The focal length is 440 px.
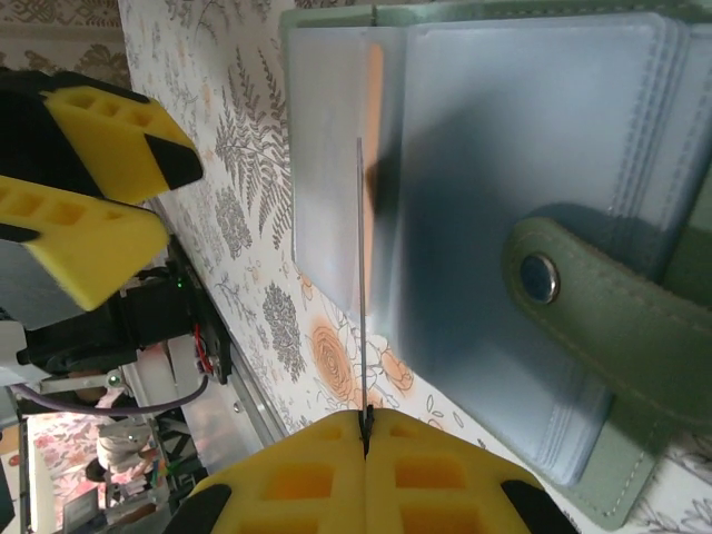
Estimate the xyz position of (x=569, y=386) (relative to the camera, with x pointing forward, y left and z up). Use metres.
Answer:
(0.093, -0.045, -0.026)

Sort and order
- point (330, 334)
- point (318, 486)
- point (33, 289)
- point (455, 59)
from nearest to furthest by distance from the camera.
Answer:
point (318, 486)
point (455, 59)
point (33, 289)
point (330, 334)

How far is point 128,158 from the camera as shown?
186 mm

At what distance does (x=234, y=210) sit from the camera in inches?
11.46

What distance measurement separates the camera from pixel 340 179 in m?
0.144

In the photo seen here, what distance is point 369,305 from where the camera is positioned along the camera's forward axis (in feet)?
0.481

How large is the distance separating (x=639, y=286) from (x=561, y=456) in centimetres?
5.5

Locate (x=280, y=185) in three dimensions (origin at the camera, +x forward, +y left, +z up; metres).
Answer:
(0.215, 0.039, 0.040)

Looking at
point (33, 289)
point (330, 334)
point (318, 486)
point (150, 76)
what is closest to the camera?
point (318, 486)

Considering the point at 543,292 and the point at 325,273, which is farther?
the point at 325,273

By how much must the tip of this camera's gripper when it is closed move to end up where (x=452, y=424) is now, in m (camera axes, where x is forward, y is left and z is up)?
(0.049, -0.029, -0.016)

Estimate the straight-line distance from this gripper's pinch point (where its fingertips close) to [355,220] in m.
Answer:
0.070

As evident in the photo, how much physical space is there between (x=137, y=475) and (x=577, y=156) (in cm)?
425.3

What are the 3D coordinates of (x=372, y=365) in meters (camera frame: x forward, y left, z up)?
(0.179, -0.005, -0.041)

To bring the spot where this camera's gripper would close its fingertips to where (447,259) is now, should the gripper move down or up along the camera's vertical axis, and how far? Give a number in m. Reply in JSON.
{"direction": "up", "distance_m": 0.037}

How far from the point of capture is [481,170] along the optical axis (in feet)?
0.315

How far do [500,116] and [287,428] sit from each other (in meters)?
0.273

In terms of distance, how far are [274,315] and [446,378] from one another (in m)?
0.165

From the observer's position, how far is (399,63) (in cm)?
10.9

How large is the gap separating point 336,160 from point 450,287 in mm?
59

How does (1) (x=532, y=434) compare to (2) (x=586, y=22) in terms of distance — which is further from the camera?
(1) (x=532, y=434)

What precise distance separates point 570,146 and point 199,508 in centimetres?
8.4

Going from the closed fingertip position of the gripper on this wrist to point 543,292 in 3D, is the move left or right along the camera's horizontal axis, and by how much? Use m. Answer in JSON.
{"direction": "right", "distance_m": 0.034}

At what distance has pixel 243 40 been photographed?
21.3 centimetres

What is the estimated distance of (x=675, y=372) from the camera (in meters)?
0.066

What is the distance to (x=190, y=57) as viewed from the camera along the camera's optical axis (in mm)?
297
